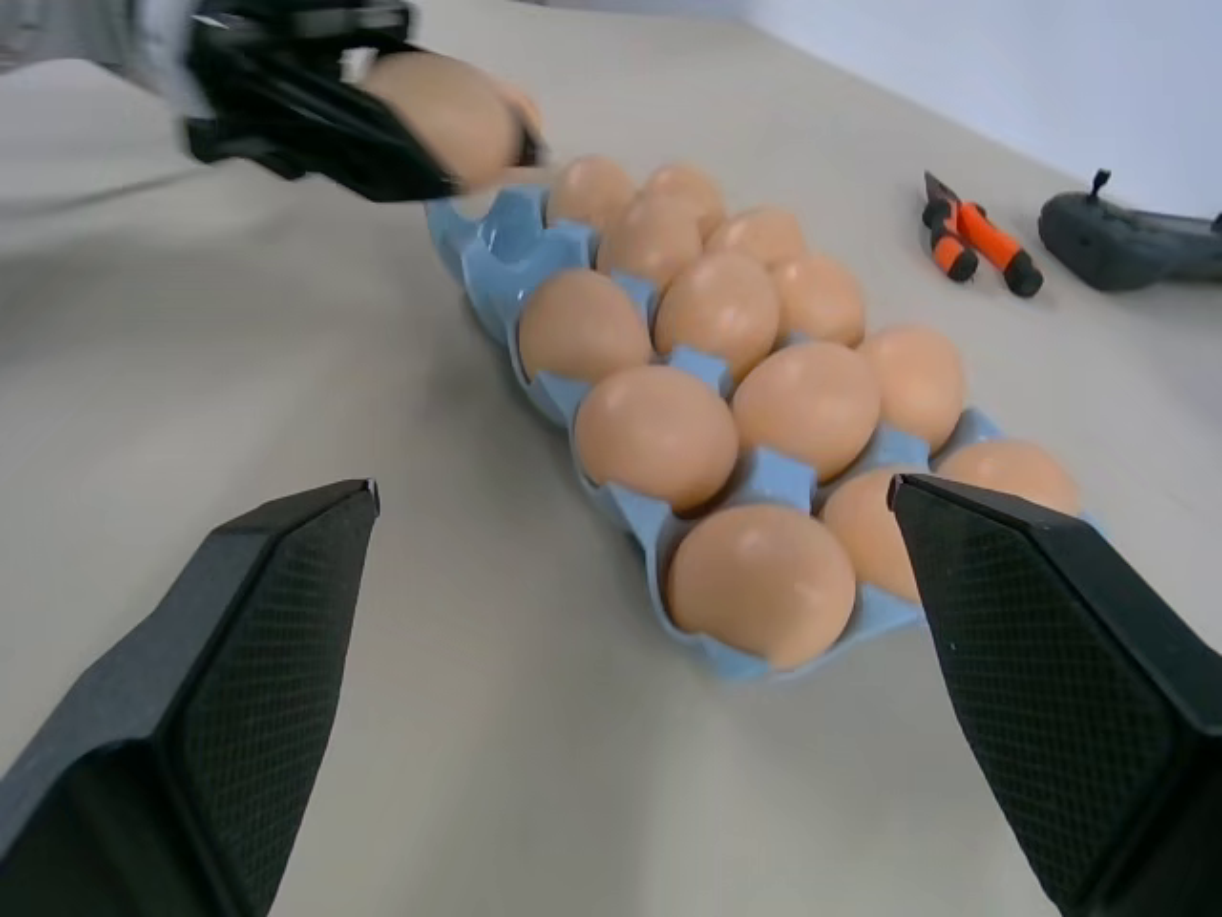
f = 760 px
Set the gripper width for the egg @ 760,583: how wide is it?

Looks like 4.2 centimetres.

